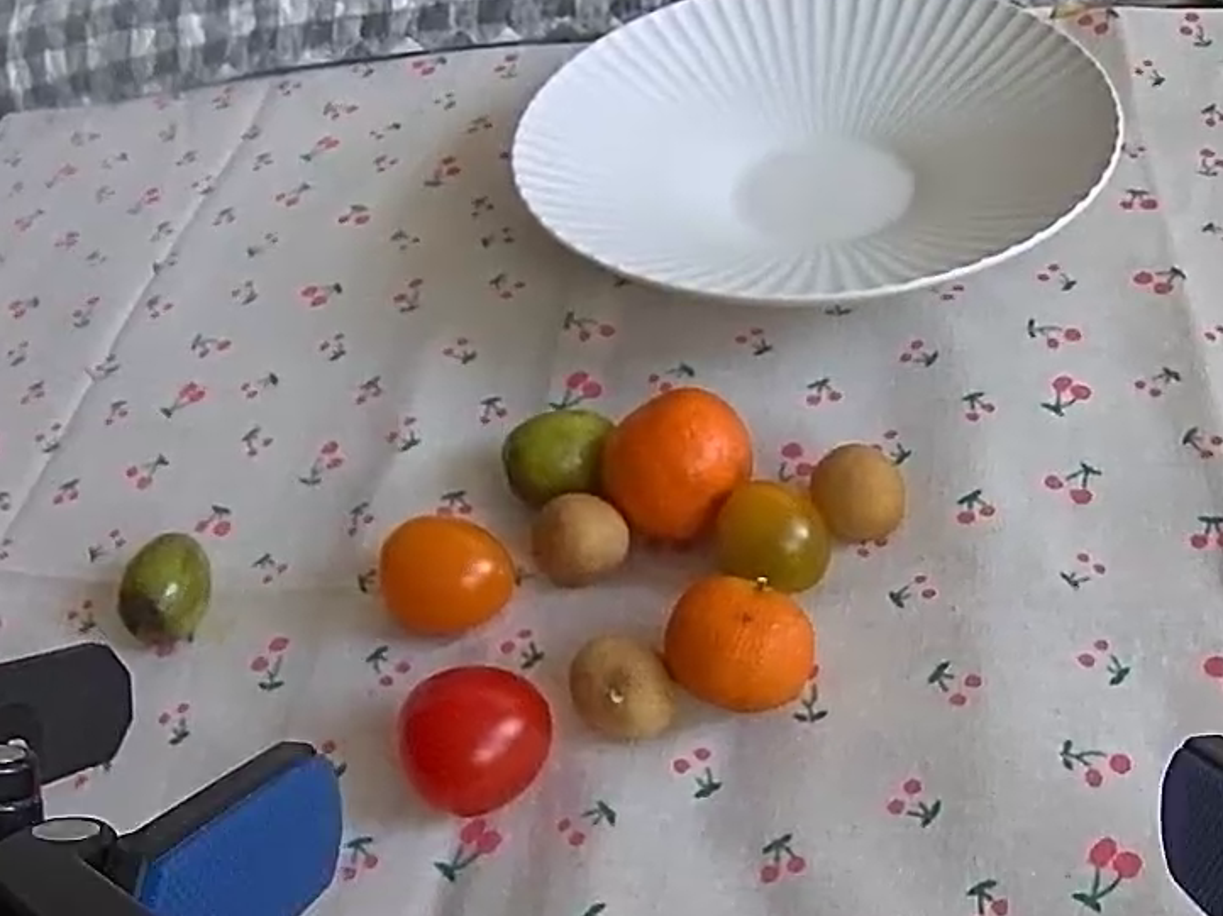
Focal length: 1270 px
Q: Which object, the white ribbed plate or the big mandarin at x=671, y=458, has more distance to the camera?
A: white ribbed plate
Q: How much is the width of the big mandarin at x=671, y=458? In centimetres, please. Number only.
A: 4.2
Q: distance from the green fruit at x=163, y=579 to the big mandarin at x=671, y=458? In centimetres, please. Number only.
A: 15.7
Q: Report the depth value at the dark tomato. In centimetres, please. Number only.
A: 29.5
